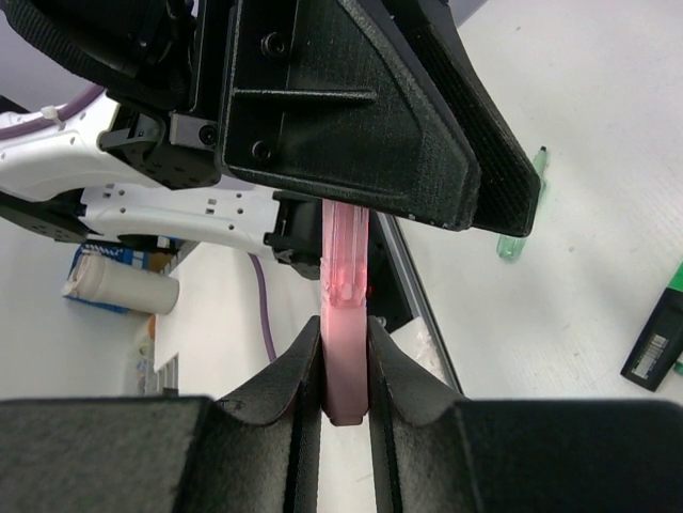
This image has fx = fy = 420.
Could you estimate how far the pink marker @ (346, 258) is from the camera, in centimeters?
around 11.6 cm

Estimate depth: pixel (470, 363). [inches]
around 15.8 in

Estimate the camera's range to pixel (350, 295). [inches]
around 4.5 in

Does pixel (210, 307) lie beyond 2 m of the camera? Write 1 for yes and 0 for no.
0

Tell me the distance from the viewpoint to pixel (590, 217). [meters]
around 0.367 m

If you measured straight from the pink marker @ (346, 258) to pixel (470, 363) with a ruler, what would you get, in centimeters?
around 32.3 cm

